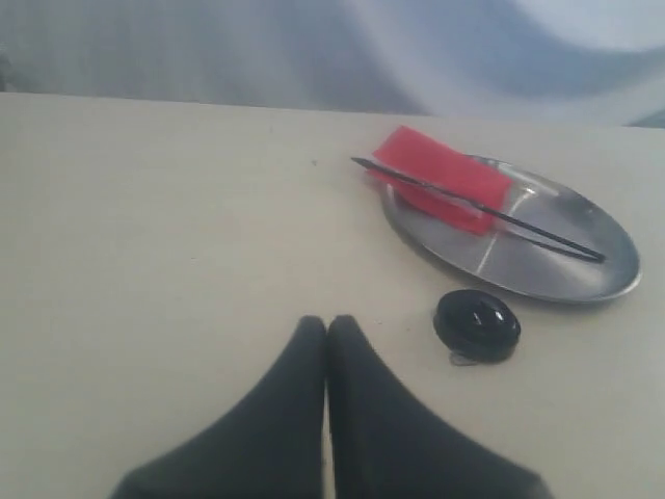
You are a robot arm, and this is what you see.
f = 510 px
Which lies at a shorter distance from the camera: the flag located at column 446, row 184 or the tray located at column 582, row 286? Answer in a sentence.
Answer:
The closer one is the tray.
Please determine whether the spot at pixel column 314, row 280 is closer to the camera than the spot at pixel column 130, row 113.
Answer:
Yes
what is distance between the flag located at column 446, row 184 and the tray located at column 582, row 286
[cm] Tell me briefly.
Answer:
Looks like 17 centimeters.
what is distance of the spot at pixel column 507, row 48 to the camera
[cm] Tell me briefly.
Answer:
Roughly 128 centimeters from the viewpoint.
